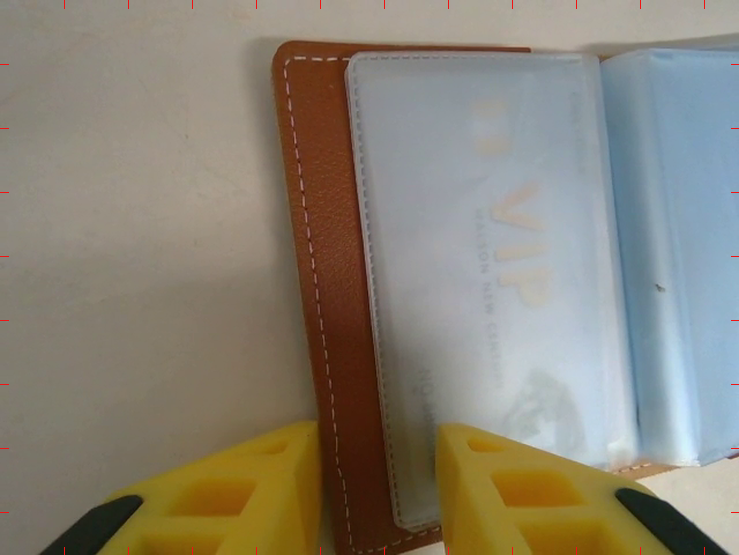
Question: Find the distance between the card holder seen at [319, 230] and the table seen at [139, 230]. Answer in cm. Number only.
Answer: 3.4

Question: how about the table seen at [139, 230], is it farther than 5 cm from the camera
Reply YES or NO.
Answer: YES

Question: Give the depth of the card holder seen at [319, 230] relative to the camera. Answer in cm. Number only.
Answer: 8.6

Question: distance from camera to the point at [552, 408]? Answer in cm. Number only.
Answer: 9.9

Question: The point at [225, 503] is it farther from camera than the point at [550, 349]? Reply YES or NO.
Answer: NO

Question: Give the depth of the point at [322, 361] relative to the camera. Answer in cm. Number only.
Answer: 8.7

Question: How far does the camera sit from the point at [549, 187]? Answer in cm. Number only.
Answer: 9.8

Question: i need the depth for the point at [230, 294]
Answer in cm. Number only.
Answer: 9.0

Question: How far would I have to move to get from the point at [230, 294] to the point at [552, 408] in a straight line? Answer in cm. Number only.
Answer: 7.3

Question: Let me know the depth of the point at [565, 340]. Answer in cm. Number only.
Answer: 10.0

